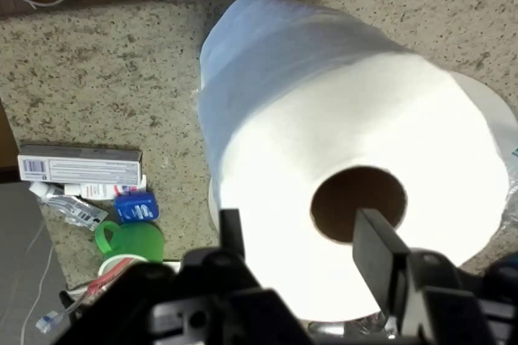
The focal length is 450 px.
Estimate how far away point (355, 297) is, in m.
0.215
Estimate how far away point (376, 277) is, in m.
0.150
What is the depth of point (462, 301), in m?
0.099
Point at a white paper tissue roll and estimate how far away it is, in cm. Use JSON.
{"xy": [365, 135], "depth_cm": 17.7}
